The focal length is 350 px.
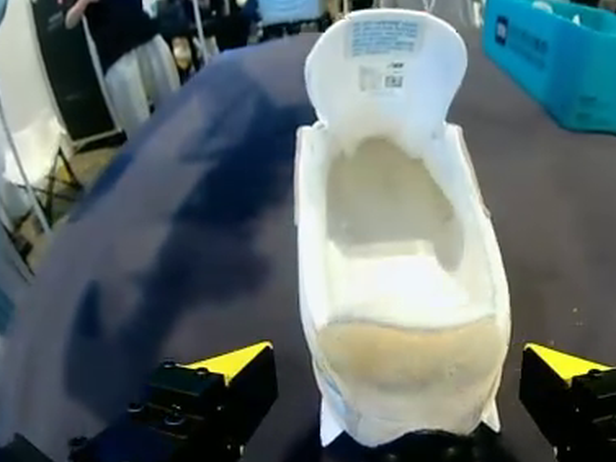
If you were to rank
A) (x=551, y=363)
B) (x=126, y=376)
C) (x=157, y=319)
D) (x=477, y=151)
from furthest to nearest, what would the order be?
1. (x=477, y=151)
2. (x=157, y=319)
3. (x=126, y=376)
4. (x=551, y=363)

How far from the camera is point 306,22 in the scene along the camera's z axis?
9.636 feet

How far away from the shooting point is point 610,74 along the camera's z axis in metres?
0.251

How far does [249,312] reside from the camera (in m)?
0.231

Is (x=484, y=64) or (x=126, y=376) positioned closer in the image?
(x=126, y=376)

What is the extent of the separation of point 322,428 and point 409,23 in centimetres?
20.0

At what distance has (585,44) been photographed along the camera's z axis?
0.795 feet

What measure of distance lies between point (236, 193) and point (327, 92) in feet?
0.658

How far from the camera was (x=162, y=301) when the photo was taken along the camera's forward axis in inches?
10.02

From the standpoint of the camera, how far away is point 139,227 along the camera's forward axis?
1.081 feet

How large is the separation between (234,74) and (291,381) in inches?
24.91

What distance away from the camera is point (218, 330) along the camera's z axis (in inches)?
8.90

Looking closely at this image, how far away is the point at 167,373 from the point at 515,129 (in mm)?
406

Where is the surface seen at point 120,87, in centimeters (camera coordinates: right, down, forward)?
(-100.8, -69.2, 146.3)

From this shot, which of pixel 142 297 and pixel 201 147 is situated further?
pixel 201 147

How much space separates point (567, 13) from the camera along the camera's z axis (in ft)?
1.495

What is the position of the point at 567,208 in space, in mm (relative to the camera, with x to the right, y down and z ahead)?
(222, -20, 235)

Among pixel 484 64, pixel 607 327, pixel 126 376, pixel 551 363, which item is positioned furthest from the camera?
pixel 484 64

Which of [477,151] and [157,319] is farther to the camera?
[477,151]

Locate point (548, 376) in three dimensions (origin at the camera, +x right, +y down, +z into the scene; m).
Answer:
(0.065, 0.043, 0.074)

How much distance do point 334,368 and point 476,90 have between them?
46.7 centimetres

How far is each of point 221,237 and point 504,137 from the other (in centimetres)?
31.0

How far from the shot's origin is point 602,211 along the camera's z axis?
0.223m
